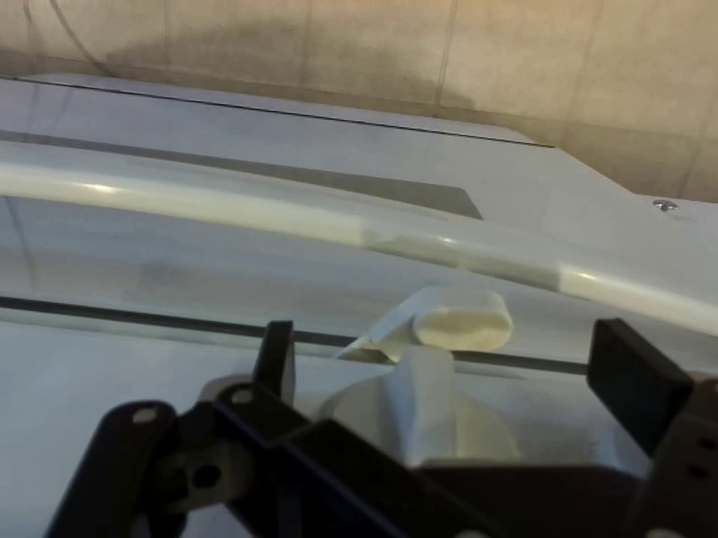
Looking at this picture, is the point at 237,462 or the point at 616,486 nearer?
the point at 616,486

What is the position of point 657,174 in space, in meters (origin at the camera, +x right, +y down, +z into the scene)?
(0.542, -0.172, 1.022)

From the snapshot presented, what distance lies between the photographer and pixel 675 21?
0.920m

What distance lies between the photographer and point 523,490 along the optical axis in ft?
0.297

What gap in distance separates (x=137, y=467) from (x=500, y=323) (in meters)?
0.118

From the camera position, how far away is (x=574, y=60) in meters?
0.946

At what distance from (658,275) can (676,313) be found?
0.061ft

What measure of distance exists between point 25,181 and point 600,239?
0.331m

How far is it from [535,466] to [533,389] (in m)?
0.100

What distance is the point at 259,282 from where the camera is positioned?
255 millimetres

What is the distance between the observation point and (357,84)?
37.73 inches

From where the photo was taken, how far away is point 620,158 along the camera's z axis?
3.320 ft

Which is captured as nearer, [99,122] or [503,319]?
[503,319]

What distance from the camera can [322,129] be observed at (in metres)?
0.636

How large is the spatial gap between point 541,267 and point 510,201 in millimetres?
239

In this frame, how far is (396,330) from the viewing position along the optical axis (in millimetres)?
180

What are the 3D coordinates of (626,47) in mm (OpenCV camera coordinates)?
(446, -371, 937)

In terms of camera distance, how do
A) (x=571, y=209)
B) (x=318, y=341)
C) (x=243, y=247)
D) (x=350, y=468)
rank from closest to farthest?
(x=350, y=468) < (x=318, y=341) < (x=243, y=247) < (x=571, y=209)

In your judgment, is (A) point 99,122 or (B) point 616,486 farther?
(A) point 99,122

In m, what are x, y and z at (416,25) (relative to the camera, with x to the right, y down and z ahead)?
(0.095, -0.408, 0.924)

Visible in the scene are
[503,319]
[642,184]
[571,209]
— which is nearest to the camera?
[503,319]

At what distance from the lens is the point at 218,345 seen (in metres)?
0.193

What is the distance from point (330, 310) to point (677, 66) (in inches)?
38.05
